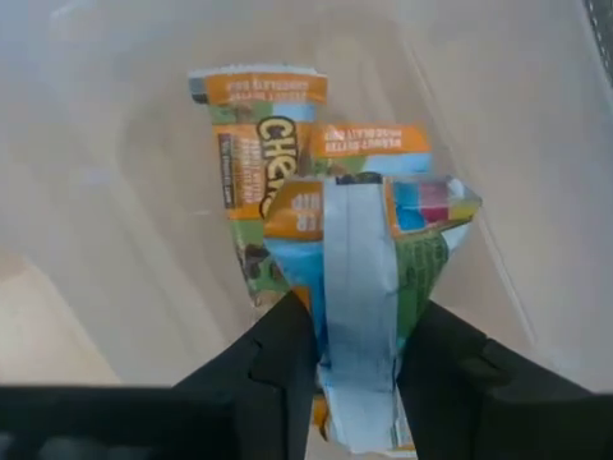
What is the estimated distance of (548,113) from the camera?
155 mm

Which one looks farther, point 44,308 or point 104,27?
point 44,308

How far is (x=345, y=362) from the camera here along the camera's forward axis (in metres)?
0.083

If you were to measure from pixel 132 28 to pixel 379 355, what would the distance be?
0.146m

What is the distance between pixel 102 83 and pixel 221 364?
0.138 metres

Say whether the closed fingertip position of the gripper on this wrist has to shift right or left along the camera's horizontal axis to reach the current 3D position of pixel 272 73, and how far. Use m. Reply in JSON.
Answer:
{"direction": "left", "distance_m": 0.022}

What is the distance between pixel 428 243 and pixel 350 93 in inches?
3.90

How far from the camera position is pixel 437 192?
7.3 cm

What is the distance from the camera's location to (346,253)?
0.073 m

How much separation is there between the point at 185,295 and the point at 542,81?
0.536 feet

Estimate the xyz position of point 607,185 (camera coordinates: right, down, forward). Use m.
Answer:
(0.118, -0.017, 0.159)

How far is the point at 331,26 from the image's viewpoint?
151mm

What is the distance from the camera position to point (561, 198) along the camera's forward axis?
161 millimetres

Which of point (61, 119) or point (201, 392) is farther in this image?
point (61, 119)

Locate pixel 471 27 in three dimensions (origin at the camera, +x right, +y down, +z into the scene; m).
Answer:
(0.060, -0.074, 0.149)

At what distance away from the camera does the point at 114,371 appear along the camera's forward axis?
0.185 meters

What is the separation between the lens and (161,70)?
0.156 m

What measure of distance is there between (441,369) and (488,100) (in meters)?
0.120

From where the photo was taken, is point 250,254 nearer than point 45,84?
Yes

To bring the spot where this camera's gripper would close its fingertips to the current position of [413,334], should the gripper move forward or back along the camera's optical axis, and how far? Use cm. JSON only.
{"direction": "back", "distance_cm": 2.7}

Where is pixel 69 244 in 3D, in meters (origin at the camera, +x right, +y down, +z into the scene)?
(-0.098, 0.006, 0.173)

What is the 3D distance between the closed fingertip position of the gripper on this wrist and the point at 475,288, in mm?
84

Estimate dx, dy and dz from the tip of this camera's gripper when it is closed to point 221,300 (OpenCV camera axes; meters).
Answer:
(-0.048, 0.011, 0.065)

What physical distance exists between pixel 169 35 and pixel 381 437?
14.9cm

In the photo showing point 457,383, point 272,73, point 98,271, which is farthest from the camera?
point 98,271

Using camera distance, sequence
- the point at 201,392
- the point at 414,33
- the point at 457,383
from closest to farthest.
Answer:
the point at 201,392 < the point at 457,383 < the point at 414,33

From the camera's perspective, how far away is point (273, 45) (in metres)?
0.153
